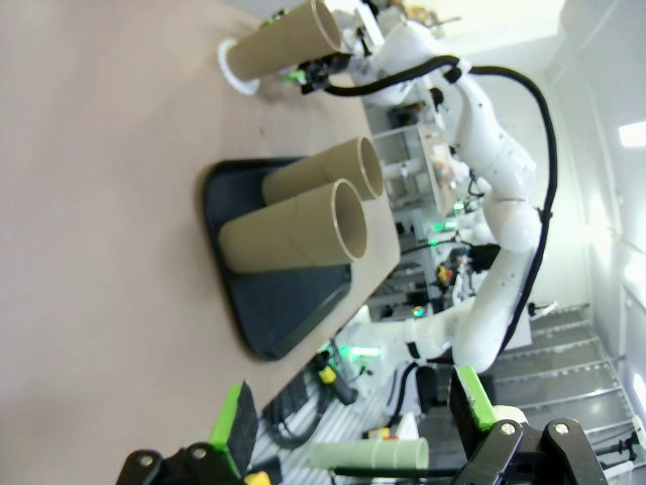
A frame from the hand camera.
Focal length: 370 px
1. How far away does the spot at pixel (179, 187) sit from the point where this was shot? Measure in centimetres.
It's 38.1 centimetres away.
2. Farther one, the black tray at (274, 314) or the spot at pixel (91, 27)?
The black tray at (274, 314).
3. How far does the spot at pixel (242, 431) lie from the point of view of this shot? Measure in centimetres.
I'd estimate 10.8 centimetres.
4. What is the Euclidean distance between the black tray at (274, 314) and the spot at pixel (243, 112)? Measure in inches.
~11.6 inches
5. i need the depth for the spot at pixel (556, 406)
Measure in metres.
Roughly 3.375 metres.
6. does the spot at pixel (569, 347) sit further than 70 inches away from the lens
Yes
